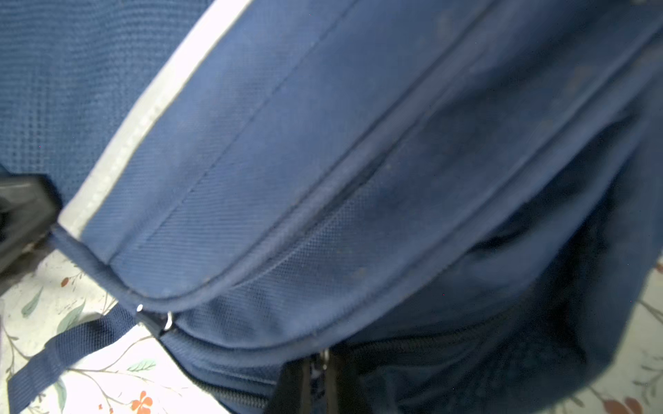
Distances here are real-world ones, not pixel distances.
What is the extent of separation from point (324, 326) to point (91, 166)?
8.6 cm

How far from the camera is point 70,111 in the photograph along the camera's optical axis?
0.226ft

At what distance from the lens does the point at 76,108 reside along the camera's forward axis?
0.07m

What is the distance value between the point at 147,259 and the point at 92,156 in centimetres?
3.3

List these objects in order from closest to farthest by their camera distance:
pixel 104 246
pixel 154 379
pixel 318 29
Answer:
pixel 318 29 → pixel 104 246 → pixel 154 379

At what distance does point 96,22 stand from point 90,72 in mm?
12

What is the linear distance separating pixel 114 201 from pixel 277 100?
2.31 inches

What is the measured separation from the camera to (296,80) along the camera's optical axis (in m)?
0.06

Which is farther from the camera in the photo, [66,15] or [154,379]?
[154,379]

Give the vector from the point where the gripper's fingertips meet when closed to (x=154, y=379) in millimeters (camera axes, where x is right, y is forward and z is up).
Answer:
(-108, 58, -59)

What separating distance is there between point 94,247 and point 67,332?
15.3 cm

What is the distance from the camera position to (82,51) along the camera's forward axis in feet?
0.21

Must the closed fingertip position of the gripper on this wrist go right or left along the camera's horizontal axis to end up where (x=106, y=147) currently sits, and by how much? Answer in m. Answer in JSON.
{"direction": "left", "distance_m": 0.061}

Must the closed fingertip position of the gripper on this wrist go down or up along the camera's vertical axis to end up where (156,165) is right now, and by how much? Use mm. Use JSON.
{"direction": "up", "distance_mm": 60}

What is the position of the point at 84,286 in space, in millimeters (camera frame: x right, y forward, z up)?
(-183, 181, -62)

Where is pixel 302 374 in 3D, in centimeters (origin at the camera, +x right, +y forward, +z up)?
(-0.5, 6.8, -4.7)

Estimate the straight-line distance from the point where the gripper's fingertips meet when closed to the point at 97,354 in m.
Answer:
0.18

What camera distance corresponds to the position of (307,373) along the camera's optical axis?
6.8cm

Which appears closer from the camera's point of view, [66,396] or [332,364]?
[332,364]

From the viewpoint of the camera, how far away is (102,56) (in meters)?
0.06

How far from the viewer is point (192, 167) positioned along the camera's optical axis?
0.06 meters

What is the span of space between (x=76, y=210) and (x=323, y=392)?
0.298ft

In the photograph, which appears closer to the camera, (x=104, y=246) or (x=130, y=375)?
(x=104, y=246)

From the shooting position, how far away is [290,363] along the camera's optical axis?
2.81 inches

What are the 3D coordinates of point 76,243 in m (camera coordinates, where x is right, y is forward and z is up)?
(-0.080, 0.076, -0.013)

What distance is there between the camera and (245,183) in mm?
63

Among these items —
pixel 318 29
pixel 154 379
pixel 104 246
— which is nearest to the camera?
pixel 318 29
